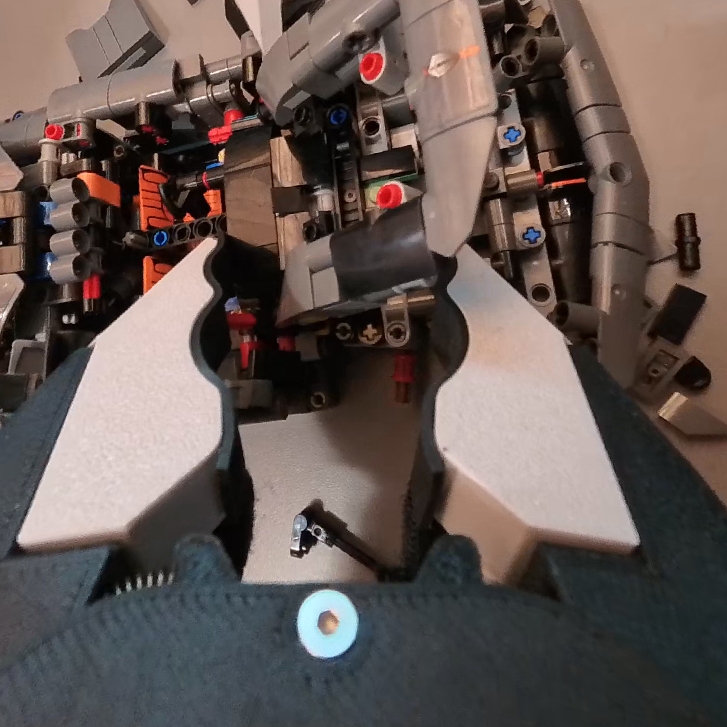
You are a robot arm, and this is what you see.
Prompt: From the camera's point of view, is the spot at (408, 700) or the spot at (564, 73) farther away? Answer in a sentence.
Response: I think the spot at (564, 73).

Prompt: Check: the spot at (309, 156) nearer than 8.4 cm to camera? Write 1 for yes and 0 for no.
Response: 0

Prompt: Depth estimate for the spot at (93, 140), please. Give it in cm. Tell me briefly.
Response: Roughly 14 cm.

